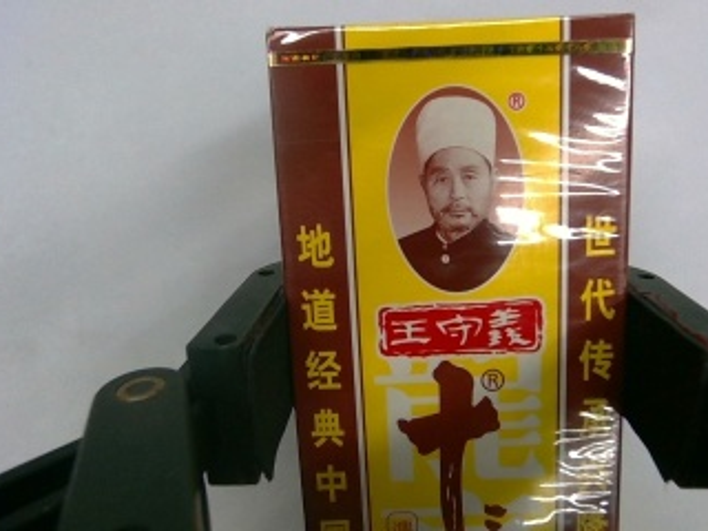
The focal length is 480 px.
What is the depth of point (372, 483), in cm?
8.0
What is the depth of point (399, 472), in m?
0.080
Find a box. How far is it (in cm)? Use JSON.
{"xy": [452, 122], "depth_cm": 7.1}
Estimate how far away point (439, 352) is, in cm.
7.7
